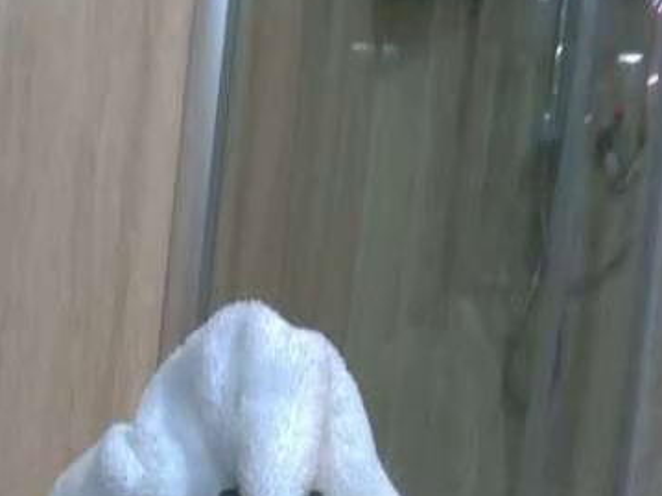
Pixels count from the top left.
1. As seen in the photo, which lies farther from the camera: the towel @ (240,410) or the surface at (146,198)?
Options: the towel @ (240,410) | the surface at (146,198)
the surface at (146,198)
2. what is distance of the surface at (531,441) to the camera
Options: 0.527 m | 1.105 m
0.527 m
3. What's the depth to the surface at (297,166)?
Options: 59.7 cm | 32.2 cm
59.7 cm
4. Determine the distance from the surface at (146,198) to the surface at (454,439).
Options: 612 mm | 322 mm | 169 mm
322 mm
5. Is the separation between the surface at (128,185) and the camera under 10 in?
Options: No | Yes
No
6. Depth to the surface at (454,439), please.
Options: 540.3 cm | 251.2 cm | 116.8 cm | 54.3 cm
54.3 cm
